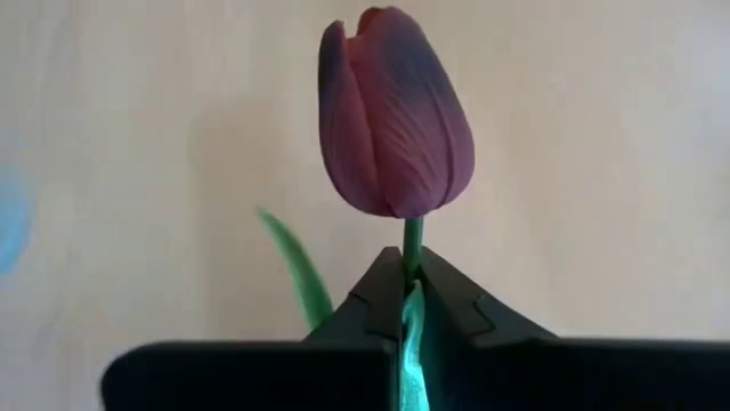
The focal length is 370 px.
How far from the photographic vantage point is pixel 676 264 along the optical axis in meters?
0.168

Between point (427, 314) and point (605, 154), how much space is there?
15.1 centimetres

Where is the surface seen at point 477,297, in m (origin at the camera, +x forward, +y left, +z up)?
(0.072, -0.022, -0.018)

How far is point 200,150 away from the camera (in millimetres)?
173

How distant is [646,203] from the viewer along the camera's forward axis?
174 millimetres

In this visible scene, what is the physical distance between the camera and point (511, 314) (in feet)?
0.215

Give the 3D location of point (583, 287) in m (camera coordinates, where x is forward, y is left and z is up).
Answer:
(0.164, -0.098, -0.038)

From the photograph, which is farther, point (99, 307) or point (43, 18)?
point (43, 18)

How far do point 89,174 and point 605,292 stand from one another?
0.239 m

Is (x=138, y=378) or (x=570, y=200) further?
(x=570, y=200)

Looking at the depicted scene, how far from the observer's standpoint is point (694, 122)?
185 mm

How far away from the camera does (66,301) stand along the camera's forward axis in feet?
0.510

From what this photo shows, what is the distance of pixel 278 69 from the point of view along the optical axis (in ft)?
0.603

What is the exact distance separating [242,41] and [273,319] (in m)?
0.136

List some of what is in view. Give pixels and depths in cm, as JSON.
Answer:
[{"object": "maroon tulip", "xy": [392, 114], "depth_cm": 8.2}]

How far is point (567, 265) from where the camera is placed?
0.546 ft

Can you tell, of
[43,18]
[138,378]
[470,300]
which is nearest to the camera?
[138,378]

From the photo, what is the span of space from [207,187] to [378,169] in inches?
4.52
